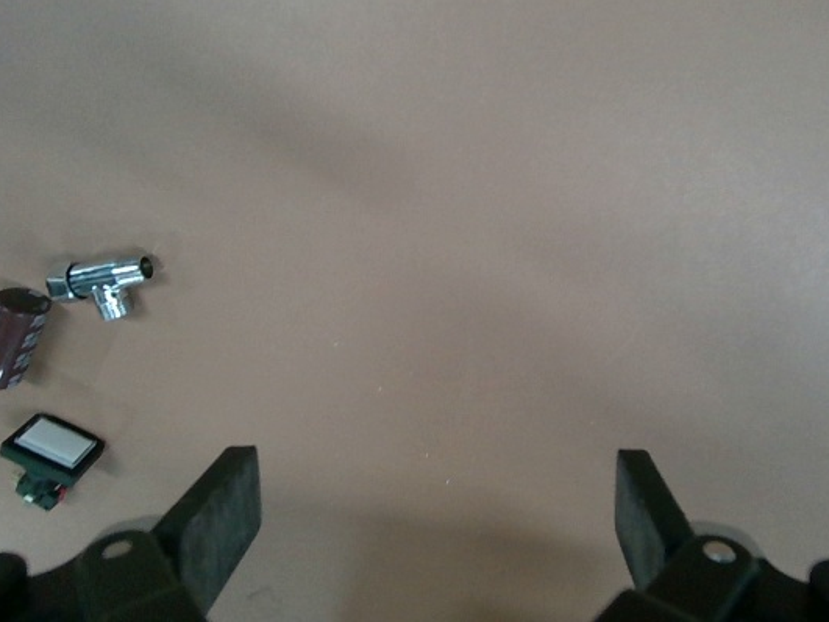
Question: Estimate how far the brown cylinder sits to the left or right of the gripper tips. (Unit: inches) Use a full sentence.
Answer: Relative to the jaws, the side-to-side position of the brown cylinder is 10.7 inches left.

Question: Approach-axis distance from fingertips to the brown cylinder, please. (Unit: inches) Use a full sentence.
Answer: Projected onto the approach axis, the distance from the fingertips to the brown cylinder comes to 8.1 inches.

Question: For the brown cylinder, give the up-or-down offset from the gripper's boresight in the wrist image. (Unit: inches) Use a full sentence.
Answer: In end-effector coordinates, the vertical delta from the gripper's pointing axis to the brown cylinder is 0.2 inches up.

